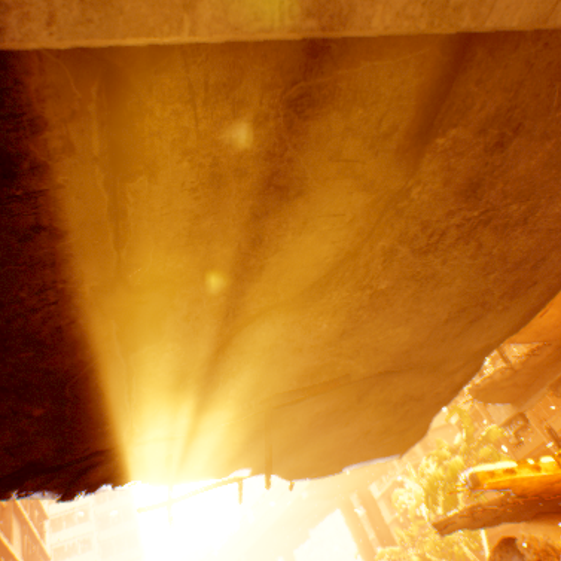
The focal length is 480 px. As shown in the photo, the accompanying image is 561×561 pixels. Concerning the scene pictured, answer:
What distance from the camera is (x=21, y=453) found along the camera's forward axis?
2.11m

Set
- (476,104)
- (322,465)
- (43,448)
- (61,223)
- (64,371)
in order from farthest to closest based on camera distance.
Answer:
1. (322,465)
2. (43,448)
3. (64,371)
4. (476,104)
5. (61,223)

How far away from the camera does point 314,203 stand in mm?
1487

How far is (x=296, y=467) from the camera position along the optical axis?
12.5 feet

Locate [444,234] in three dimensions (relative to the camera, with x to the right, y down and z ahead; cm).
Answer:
(63, -20, 196)

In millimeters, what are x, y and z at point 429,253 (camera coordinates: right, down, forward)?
(589, -123, 2009)

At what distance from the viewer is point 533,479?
12.4m

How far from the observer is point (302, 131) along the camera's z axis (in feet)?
4.11

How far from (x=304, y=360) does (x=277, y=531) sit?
77.5m

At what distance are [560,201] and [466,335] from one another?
1.04m

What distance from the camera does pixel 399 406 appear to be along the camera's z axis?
3559mm

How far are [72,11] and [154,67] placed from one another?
1.40 ft

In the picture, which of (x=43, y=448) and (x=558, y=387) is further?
(x=558, y=387)

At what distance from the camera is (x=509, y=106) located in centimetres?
147

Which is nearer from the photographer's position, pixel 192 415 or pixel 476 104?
pixel 476 104

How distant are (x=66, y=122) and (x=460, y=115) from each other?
1.10 m

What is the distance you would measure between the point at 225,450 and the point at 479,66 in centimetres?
237

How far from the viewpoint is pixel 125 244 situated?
1.32m

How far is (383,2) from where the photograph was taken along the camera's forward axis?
713 mm

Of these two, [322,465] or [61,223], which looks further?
[322,465]

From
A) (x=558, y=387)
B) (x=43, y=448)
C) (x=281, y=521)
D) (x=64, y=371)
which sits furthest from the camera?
(x=281, y=521)

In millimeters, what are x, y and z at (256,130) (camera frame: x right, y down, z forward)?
(-65, -396, 1202)

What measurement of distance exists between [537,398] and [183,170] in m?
17.9
